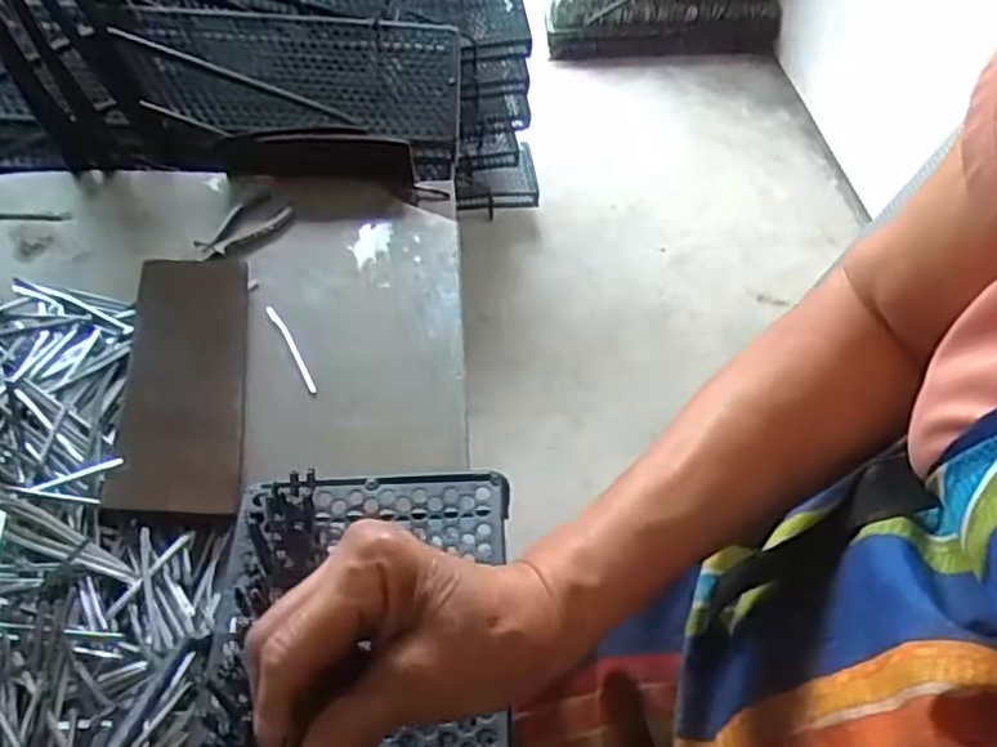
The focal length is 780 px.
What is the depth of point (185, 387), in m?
0.581
